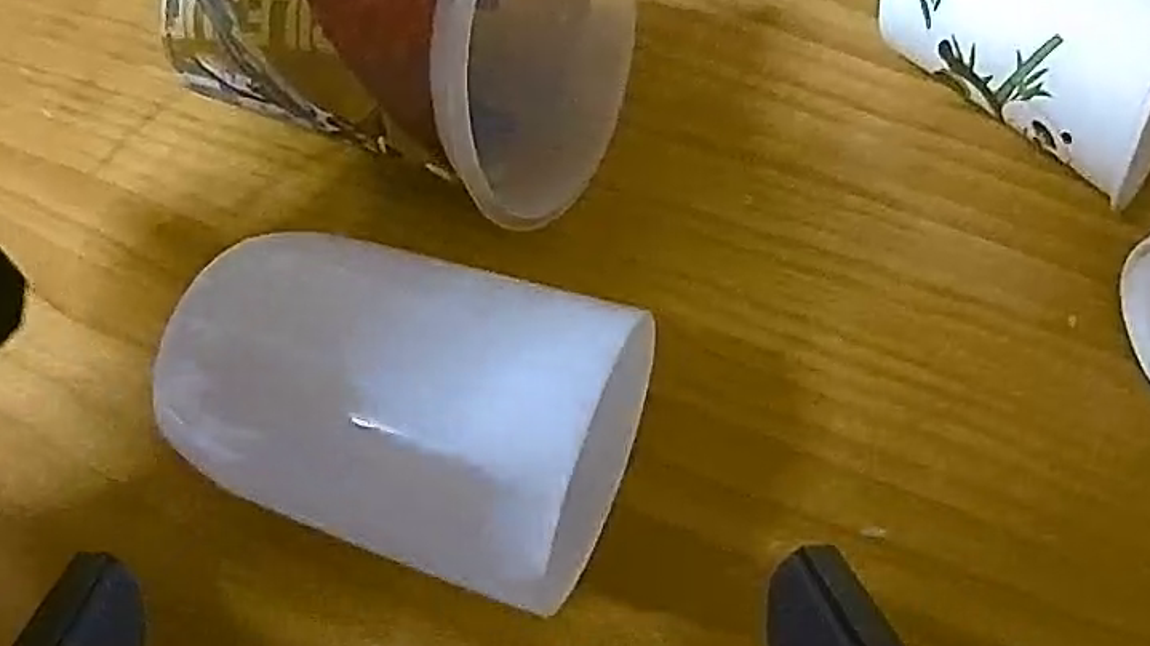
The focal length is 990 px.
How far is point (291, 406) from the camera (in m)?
0.178
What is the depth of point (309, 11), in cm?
22.2
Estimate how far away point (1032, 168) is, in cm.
24.3
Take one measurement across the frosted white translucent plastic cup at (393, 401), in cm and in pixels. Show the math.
Physical size ≈ 5.5 cm
Edges: (353, 544), (434, 260)
Size in pixels = sqrt((434 - 353)^2 + (544 - 260)^2) = 295 px
